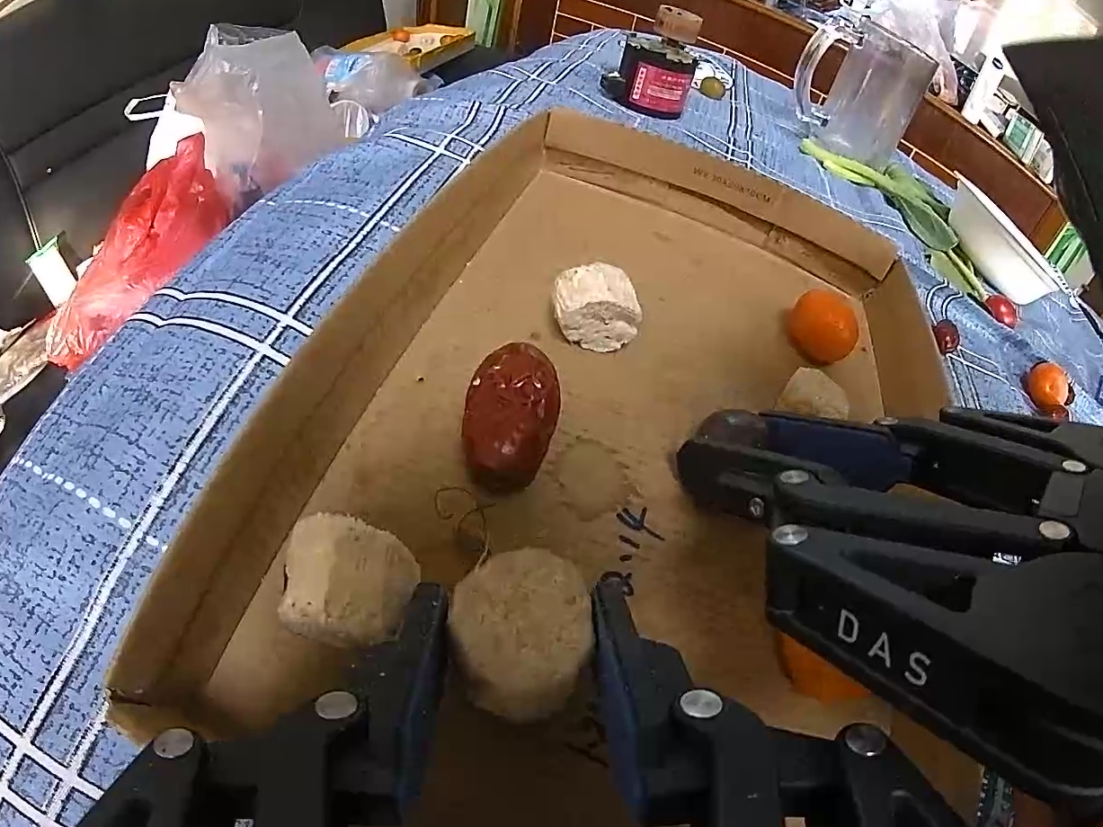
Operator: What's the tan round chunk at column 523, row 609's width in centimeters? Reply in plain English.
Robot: To grasp the tan round chunk at column 523, row 609, the gripper must open about 2.7 centimeters.
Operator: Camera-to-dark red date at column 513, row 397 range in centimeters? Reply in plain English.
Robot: From where the picture was taken, the dark red date at column 513, row 397 is about 14.5 centimeters away.
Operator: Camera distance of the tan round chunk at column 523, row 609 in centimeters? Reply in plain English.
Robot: In this image, the depth of the tan round chunk at column 523, row 609 is roughly 10.5 centimeters.
